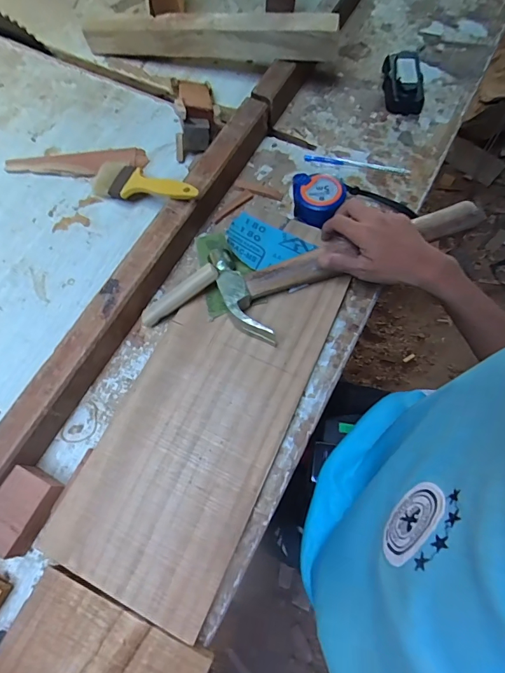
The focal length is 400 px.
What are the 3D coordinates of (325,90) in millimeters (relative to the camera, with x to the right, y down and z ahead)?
(109, -366, 590)

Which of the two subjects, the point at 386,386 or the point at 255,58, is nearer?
the point at 255,58

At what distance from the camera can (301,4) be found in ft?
2.50

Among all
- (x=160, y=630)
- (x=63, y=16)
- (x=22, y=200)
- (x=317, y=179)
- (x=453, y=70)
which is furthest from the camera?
(x=63, y=16)

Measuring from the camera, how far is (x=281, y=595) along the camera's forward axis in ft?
3.33

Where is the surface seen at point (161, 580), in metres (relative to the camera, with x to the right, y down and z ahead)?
(-0.080, 0.215, 0.350)

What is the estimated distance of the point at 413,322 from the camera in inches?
50.19

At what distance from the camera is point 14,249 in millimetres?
504

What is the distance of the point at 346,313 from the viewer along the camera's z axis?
1.499 ft

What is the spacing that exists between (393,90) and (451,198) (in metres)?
1.00

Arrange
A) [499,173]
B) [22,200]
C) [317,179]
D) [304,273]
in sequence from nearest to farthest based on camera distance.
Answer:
[304,273]
[317,179]
[22,200]
[499,173]

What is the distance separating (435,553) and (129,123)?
0.62 meters

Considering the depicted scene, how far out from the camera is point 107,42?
2.025ft

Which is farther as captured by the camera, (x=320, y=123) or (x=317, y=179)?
(x=320, y=123)

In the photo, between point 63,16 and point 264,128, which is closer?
point 264,128

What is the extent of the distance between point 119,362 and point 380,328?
1.01 meters

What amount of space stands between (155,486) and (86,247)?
0.31m

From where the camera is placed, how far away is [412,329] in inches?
50.15

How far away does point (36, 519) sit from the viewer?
1.193ft

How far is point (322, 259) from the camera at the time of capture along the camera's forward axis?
1.385ft

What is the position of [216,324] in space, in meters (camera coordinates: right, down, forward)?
(-0.039, -0.013, 0.434)

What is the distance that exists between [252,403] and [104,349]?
168 mm

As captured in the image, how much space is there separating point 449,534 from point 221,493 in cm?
21.5
